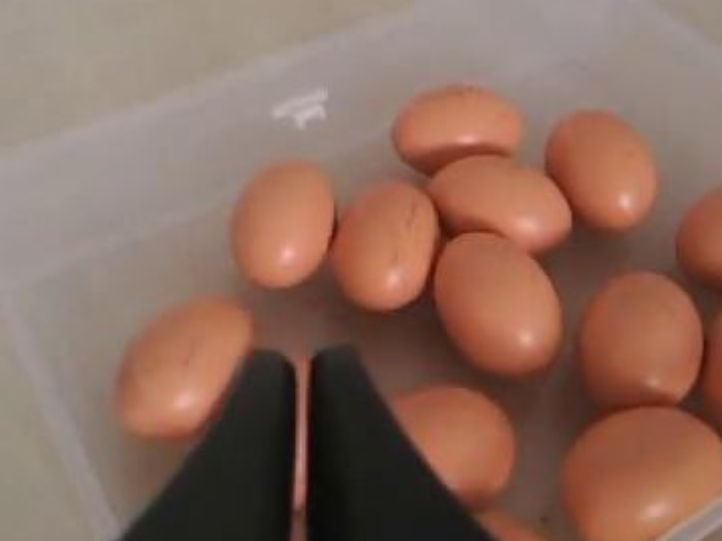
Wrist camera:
Length of the straight line joining point 495,439 and point 298,244?
A: 102mm
B: 333mm
C: 56mm
D: 184mm
A: 102mm
Which lies at the greater depth: point 453,216 or point 252,505?
A: point 453,216
B: point 252,505
A: point 453,216
What's the distance from my viewpoint to point 77,262?
A: 419mm
B: 601mm
A: 419mm
How far does point 495,439 lie from the point of view of this shot?
A: 187mm
B: 1095mm
C: 607mm
D: 337mm
D: 337mm
I'd like to know the distance between point 71,320 and point 453,216.
A: 747mm
B: 74mm
C: 160mm
D: 345mm
C: 160mm
